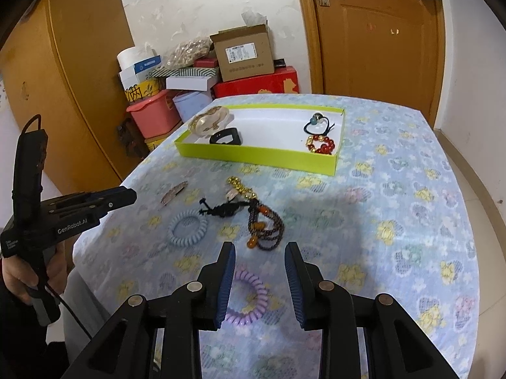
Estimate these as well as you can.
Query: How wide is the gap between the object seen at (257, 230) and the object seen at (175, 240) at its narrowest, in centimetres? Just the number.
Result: 5.1
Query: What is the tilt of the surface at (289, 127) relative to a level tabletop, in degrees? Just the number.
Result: 1
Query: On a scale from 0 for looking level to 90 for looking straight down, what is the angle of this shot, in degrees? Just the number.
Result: 43
